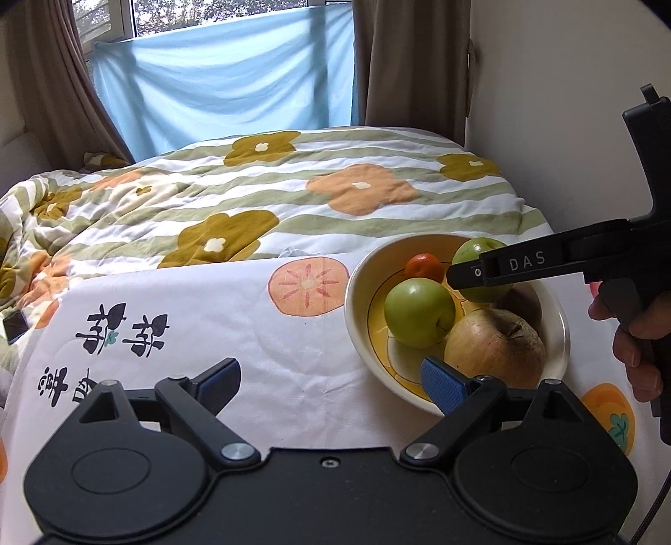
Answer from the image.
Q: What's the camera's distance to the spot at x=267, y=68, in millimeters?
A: 1179 mm
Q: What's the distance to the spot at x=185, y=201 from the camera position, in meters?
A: 0.851 m
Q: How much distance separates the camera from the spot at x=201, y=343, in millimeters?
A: 265 mm
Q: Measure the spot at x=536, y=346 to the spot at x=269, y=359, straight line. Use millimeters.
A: 204 mm
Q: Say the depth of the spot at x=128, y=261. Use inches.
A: 26.7 in
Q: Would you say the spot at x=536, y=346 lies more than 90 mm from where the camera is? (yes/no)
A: yes
